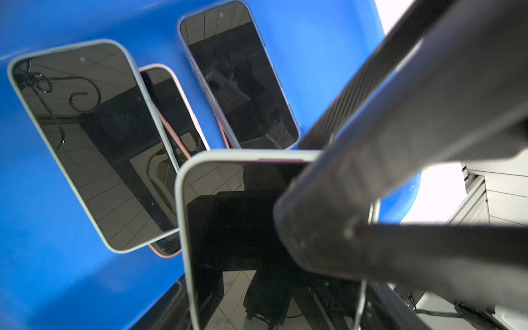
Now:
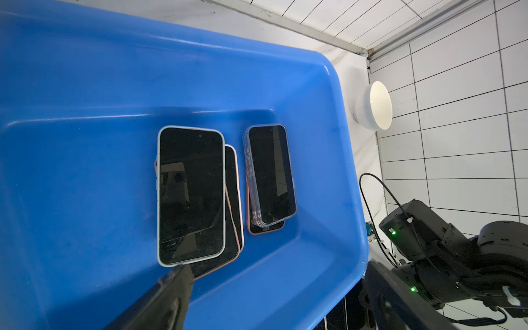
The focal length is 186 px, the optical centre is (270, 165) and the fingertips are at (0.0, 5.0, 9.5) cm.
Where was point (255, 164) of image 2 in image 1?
[210, 84]
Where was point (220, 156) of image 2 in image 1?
[135, 86]
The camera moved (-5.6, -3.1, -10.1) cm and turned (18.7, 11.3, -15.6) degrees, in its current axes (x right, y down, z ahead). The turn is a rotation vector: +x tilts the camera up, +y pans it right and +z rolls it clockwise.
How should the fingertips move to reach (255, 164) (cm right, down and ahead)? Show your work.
Same point in image 1: (210, 84)
Lens distortion: small
With the camera's turn undone = (210, 84) rotated by (-18.7, -11.3, 15.6) degrees = (191, 128)
Parallax in x = 191 - 255 = -64 px
Pixels from centre = 191 - 270 = -79 px
Depth = (focal length * move right - pixels from centre * move ahead) / parallax = (186 * (-5.6) - (-79) * (-10.1)) / (-64) = (-1041.6 - 797.9) / (-64) = -1839.5 / (-64) = 28.7 cm
Right of the camera = (x - centre x) * depth / focal length = (255 - 270) * 28.7 / 186 = -2.3 cm
Down from the camera = (y - centre y) * depth / focal length = (164 - 165) * 28.7 / 186 = -0.2 cm
Offset = (right, down, depth) - fingertips = (-2.3, -0.2, 28.7) - (0.0, 5.0, 9.5) = (-2.3, -5.2, 19.2) cm
Between the fingers? no
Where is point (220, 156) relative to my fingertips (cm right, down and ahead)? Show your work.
Same point in image 1: (135, 86)
Lens distortion: small
With the camera's turn undone = (135, 86) rotated by (-18.7, -11.3, 15.6) degrees = (112, 105)
Parallax in x = 112 - 220 = -108 px
Pixels from centre = 112 - 270 = -158 px
Depth = (focal length * move right - pixels from centre * move ahead) / parallax = (186 * (-5.6) - (-158) * (-10.1)) / (-108) = (-1041.6 - 1595.8) / (-108) = -2637.4 / (-108) = 24.4 cm
Right of the camera: about -6.5 cm
Down from the camera: about -1.0 cm
Offset = (right, down, depth) - fingertips = (-6.5, -1.0, 24.4) - (0.0, 5.0, 9.5) = (-6.5, -6.0, 14.9) cm
Between the fingers? no
